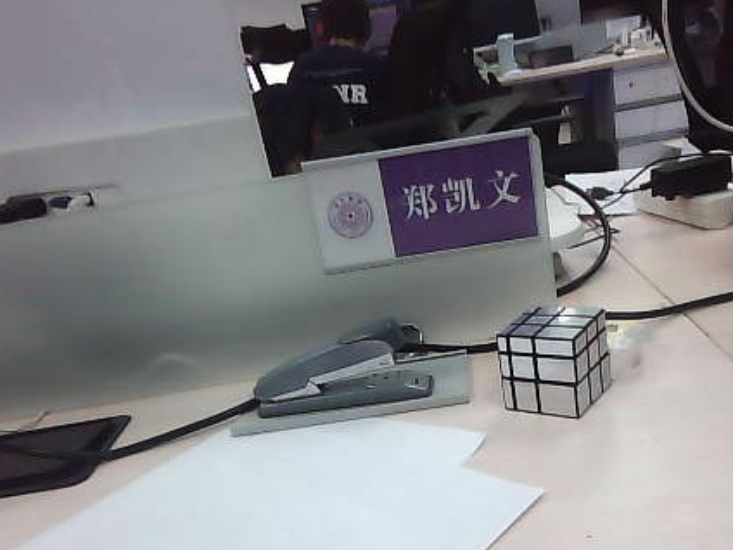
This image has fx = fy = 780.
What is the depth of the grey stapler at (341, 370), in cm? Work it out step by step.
Real size ~ 5.2 cm
Endpoints: (337, 340), (346, 407)
Size in pixels = sqrt((346 - 337)**2 + (407 - 340)**2) = 68 px
Depth = focal length * real size / size in pixels = 780 * 5.2 / 68 = 59.6 cm
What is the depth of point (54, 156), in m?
0.753
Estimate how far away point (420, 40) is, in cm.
154.1
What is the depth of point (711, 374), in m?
0.551
